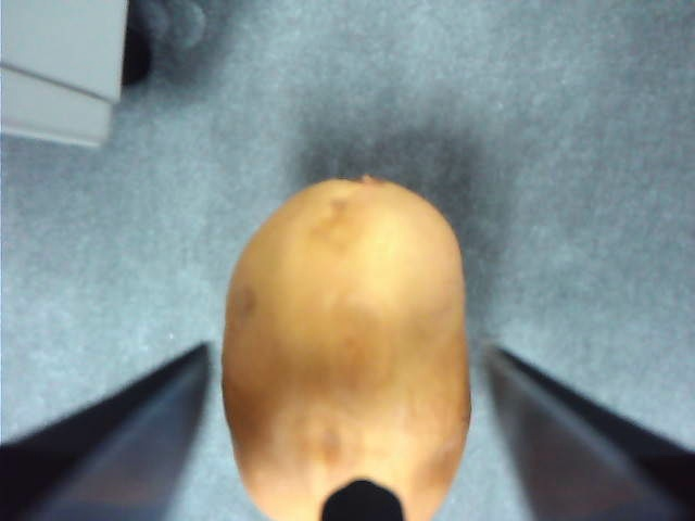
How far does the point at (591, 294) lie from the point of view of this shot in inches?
~5.8 in

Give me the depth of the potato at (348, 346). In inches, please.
~3.7 in

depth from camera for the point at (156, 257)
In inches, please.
~6.6 in

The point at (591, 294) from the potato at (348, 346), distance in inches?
~3.6 in

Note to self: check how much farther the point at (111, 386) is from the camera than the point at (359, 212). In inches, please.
~2.7 in

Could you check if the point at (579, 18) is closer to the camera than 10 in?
yes

